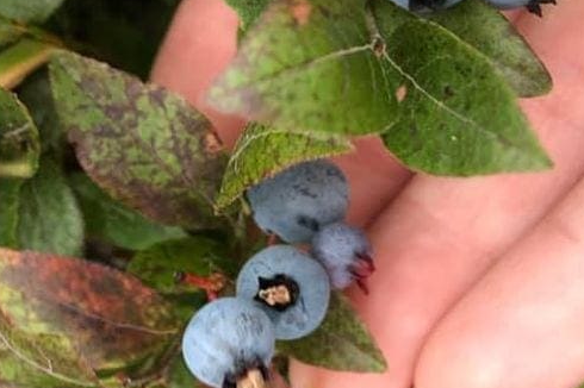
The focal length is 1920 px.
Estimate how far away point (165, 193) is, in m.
0.222
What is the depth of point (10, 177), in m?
0.236
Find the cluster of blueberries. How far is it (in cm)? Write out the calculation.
Location: (281, 276)
Opposite edges: (210, 386), (343, 176)
Size in the image = sqrt((343 - 210)^2 + (386 - 176)^2) = 249 px
Actual size ≈ 2.7 cm
Depth = focal length * actual size / size in the image = 1920 * 2.7 / 249 = 20.8 cm
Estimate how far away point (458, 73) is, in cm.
19.4
